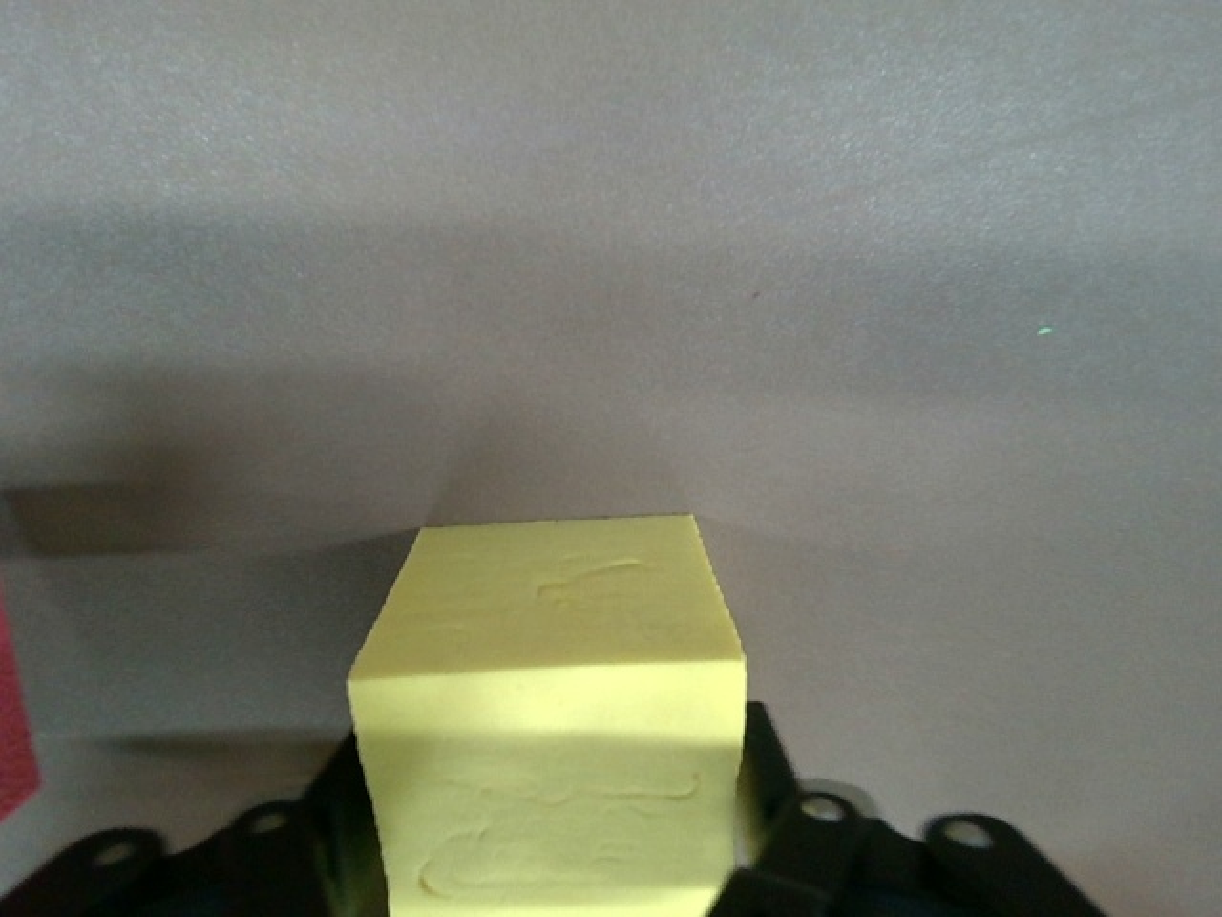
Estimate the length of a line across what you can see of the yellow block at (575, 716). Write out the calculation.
True span ≈ 5.9 cm
Opposite edges: (354, 716), (741, 716)
Span in pixels = 741 - 354 = 387 px
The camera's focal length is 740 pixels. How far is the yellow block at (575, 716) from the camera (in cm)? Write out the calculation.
Distance = focal length * true span / span in pixels = 740 * 5.9 / 387 = 11.3 cm
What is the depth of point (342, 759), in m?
0.130
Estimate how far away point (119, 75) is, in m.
0.136
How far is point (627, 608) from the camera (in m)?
0.127
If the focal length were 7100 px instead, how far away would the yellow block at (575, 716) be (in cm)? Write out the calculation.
Distance = focal length * true span / span in pixels = 7100 * 5.9 / 387 = 108.2 cm
